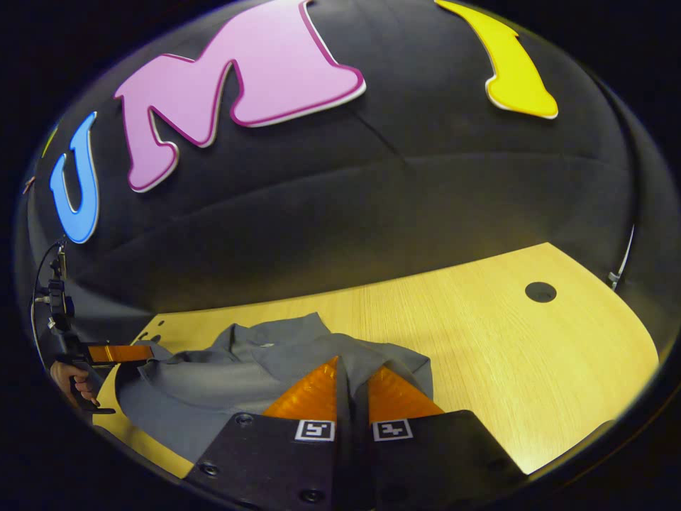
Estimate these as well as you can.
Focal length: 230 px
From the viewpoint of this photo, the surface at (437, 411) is 0.070 m away.
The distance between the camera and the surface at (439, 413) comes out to 0.068 m.
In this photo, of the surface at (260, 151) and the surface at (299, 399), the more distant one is the surface at (260, 151).
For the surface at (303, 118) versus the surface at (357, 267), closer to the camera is the surface at (303, 118).
